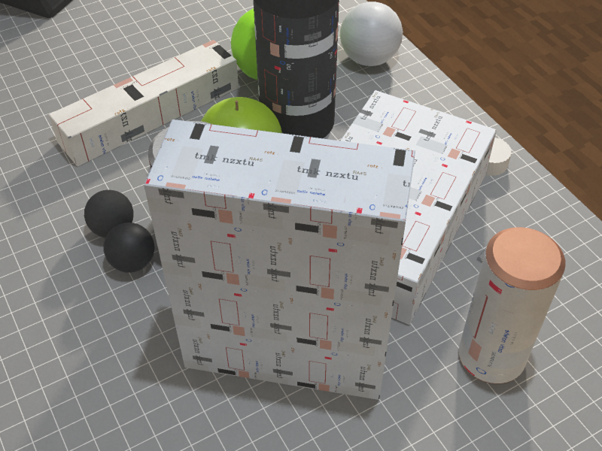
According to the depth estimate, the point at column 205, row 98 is 83.3 cm from the camera.
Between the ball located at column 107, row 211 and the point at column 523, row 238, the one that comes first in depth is the point at column 523, row 238.
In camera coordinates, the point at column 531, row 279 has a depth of 52.9 cm.
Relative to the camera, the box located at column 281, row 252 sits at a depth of 50.2 cm.
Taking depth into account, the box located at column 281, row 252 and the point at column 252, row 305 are 6.7 cm apart.
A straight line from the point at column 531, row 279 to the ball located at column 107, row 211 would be 36.1 cm long.
